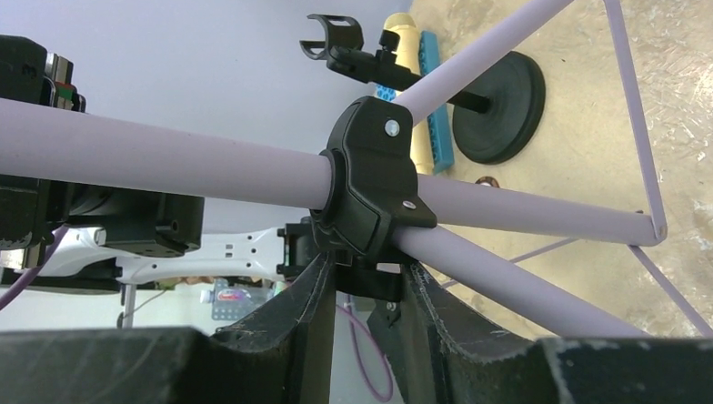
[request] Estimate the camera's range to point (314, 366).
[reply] 77 mm.
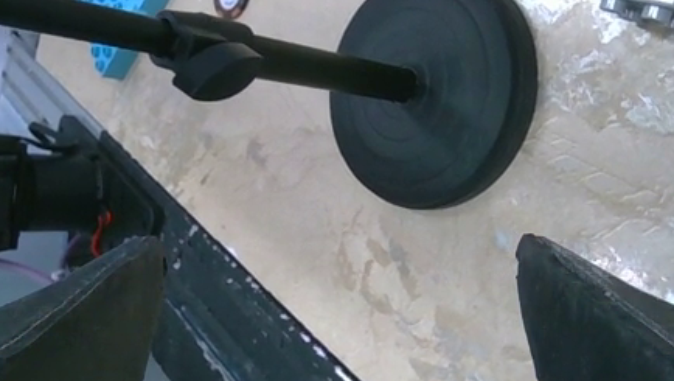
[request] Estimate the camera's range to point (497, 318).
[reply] 299 mm.
